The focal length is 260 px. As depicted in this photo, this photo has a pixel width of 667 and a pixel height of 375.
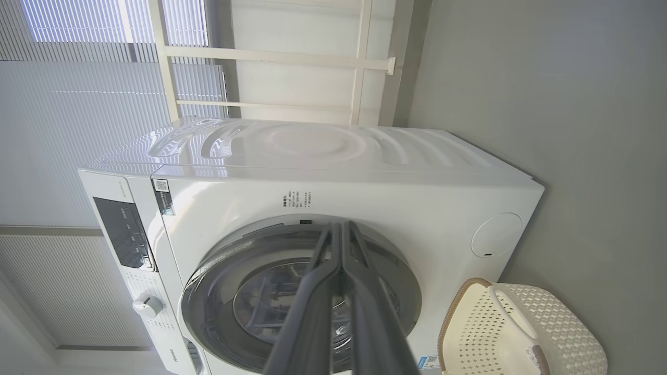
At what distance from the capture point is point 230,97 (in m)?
1.09

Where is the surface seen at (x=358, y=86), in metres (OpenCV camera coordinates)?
(0.113, -0.423, 1.076)

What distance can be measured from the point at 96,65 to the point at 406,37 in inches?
50.98

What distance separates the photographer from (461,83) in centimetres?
73.0

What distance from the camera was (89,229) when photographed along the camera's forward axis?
137.4 cm

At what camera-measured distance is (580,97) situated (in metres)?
0.40

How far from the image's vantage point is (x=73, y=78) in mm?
1063

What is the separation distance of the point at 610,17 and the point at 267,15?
3.216 feet

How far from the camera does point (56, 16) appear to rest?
0.96 metres

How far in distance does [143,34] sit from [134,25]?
4.0cm

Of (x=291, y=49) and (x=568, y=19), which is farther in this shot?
(x=291, y=49)

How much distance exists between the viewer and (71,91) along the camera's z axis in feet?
3.55

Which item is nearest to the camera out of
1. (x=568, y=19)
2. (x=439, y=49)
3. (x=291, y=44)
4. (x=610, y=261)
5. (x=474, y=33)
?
(x=610, y=261)

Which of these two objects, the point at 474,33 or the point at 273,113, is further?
the point at 273,113

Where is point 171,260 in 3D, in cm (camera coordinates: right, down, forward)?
(-25.8, 12.0, 40.8)

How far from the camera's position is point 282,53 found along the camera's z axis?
3.231 ft

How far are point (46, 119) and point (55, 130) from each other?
0.205 ft

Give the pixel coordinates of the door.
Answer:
(208, 291)
